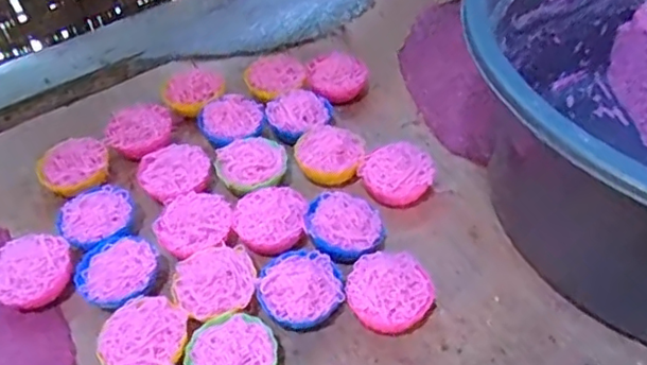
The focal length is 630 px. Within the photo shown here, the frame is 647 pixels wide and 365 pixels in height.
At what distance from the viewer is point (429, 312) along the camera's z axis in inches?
17.90

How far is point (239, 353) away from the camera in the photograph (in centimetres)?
42.2

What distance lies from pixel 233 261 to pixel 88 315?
0.12m

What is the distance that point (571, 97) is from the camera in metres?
0.64

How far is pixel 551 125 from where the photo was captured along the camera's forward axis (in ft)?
1.16

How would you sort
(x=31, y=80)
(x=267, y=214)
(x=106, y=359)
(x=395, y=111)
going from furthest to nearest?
(x=31, y=80)
(x=395, y=111)
(x=267, y=214)
(x=106, y=359)

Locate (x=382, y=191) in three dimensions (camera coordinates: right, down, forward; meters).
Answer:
(0.049, 0.007, 0.525)

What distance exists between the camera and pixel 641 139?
58.7 centimetres

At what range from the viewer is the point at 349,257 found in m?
0.48

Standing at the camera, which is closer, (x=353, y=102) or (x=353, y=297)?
(x=353, y=297)

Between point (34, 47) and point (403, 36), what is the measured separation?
17.29 inches

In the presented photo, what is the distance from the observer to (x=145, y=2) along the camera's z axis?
81.0 cm

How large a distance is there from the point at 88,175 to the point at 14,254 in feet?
0.31

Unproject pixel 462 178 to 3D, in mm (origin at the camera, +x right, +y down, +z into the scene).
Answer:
(126, -3, 569)

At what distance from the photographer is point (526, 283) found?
0.49m

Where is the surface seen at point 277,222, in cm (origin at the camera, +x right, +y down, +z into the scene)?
(-3.6, 3.1, 49.5)

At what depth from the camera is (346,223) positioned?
485 millimetres

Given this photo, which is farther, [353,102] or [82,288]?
[353,102]

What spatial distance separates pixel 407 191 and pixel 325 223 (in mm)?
83

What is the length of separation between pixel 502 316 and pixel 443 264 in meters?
0.06

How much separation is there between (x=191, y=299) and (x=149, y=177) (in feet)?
0.44

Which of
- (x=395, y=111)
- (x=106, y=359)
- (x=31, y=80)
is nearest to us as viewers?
(x=106, y=359)

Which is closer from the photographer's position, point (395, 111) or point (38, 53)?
point (395, 111)
